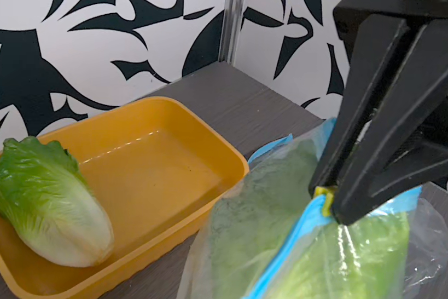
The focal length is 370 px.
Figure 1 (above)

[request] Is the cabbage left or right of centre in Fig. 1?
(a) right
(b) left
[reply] b
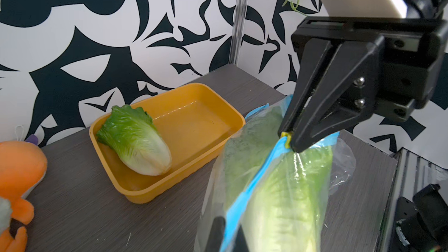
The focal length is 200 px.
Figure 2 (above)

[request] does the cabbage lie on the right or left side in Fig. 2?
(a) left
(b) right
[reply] a
